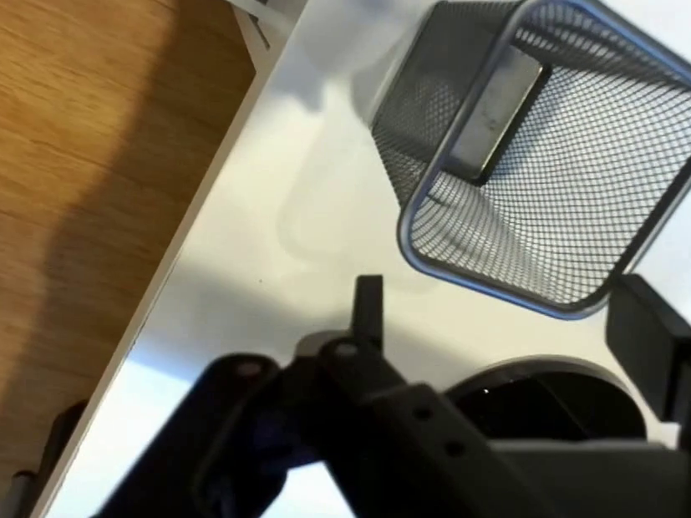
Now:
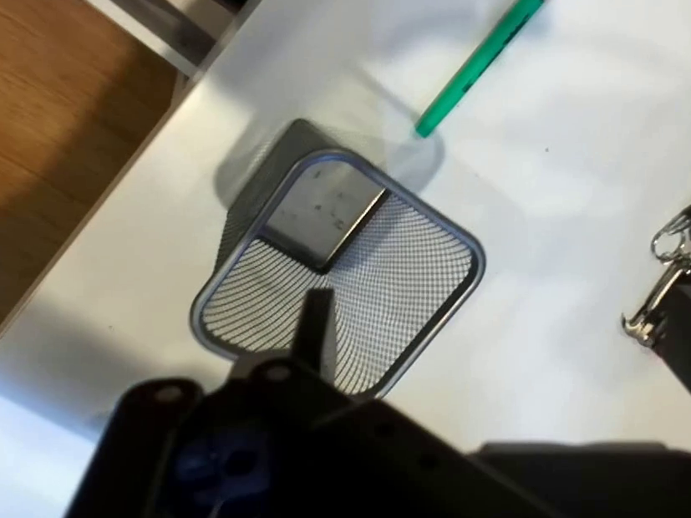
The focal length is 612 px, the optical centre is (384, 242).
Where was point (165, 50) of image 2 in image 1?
out of view
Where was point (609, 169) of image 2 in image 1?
out of view
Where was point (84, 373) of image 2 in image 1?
[240, 336]
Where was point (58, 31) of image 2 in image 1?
[96, 12]
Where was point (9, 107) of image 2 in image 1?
[64, 102]
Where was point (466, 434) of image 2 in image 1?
hidden
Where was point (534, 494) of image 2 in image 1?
on the gripper
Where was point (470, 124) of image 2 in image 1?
out of view
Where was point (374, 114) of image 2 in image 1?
out of view
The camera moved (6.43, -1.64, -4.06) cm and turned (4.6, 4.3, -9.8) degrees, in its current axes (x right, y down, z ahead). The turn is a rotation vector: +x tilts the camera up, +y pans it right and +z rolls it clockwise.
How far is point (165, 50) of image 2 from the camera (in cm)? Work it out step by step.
Match in image 1: out of view, so can't triangulate
Depth by eye ≈ 55.0 cm
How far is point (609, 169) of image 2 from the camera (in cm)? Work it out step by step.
Match in image 1: out of view, so can't triangulate
Depth by eye ≈ 38.9 cm
